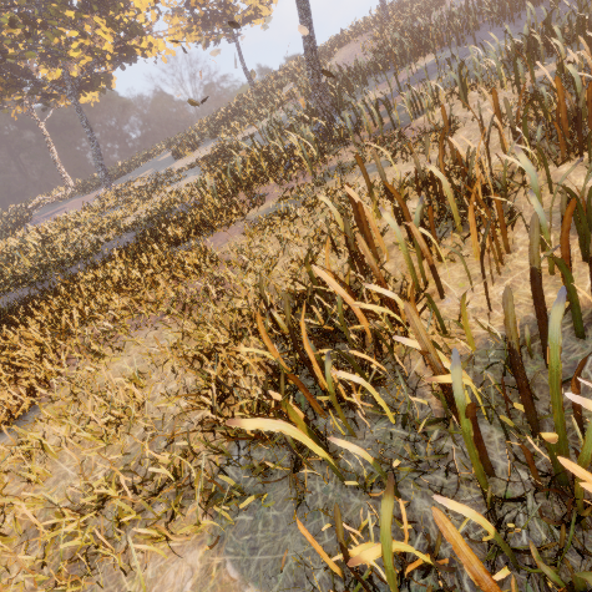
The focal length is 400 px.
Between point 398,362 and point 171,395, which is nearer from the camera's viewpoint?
point 398,362

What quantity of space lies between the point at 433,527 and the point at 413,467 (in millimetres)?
435

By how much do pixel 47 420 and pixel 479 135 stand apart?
30.5ft

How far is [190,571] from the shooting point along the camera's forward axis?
10.3ft

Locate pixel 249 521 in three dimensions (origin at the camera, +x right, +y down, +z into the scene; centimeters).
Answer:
(-36, 181, 320)

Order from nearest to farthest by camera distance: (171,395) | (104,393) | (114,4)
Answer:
(171,395) → (104,393) → (114,4)

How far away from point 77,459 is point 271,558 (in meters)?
3.03

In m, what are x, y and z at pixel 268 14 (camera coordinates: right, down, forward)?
(-2.33, -25.33, 36.58)

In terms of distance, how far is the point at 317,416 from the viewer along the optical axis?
3.69 m

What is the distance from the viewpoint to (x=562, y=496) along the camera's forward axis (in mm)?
2185

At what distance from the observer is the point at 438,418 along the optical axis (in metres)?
2.80

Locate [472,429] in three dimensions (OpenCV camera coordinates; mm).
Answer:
(1016, 764, 2196)

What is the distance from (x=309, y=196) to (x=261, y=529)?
7202 mm

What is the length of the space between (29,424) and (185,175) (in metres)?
19.3

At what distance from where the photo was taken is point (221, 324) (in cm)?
595

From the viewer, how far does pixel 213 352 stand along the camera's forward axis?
507 centimetres

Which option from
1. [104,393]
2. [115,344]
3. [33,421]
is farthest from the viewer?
[115,344]

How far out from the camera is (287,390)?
4036 mm

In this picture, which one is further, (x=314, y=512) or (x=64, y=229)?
(x=64, y=229)

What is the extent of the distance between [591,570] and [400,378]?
1659 mm

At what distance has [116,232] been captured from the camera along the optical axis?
15374 millimetres

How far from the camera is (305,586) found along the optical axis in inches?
102

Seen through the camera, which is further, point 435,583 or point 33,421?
point 33,421
